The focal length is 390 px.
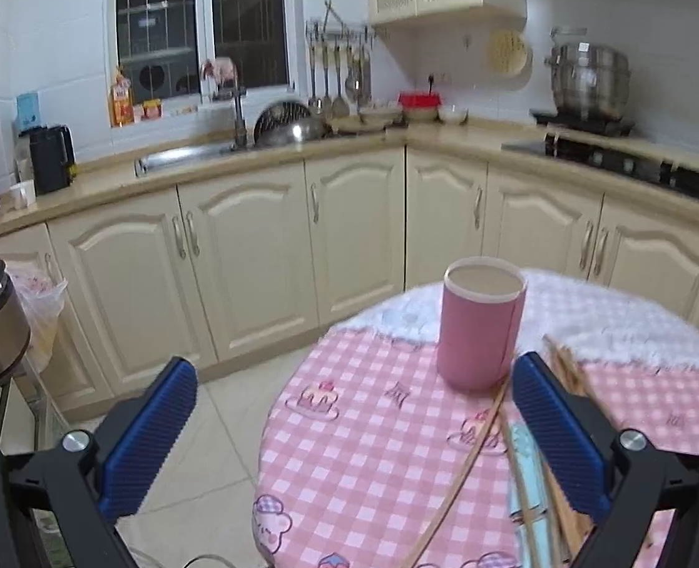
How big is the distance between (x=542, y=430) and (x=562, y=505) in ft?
0.720

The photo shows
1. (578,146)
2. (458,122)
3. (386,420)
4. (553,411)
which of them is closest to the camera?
(553,411)

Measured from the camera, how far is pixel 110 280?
102.2cm

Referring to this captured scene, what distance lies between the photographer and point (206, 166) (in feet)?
3.463

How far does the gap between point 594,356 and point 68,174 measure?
1.488m

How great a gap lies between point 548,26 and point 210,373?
195.3 centimetres

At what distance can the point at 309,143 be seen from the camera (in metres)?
1.243

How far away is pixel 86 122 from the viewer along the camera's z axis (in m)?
1.202

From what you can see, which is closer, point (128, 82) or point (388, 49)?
point (128, 82)

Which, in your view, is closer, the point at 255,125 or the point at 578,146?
the point at 578,146

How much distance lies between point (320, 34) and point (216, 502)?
6.396 ft

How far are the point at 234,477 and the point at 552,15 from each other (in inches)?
80.73

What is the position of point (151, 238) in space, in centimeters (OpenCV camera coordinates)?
(-59.8, -12.7, 104.9)

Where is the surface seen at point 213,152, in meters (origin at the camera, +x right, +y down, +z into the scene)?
(-0.509, -0.481, 1.317)

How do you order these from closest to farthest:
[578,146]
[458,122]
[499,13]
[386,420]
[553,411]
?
[553,411]
[386,420]
[578,146]
[499,13]
[458,122]

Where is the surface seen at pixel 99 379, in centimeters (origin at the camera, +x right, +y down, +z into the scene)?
(-86.7, 35.1, 111.1)

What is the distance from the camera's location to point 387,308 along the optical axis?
51.0 centimetres

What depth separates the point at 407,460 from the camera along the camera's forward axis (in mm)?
300

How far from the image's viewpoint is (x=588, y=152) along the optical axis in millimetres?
924

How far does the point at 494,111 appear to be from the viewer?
161.3cm

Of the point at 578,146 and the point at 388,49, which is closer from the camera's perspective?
the point at 578,146

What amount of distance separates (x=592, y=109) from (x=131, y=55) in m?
1.796

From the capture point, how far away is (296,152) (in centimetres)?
119.4
